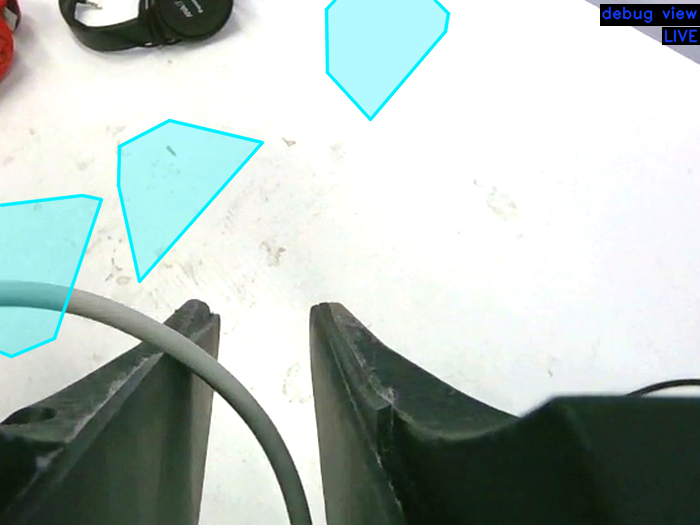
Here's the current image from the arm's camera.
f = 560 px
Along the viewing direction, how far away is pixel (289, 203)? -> 0.398m.
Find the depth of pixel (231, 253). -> 0.379m.
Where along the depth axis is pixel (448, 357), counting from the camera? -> 0.352m.
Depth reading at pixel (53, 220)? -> 0.387m.
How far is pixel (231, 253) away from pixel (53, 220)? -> 0.142m.
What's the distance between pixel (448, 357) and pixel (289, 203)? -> 0.151m.
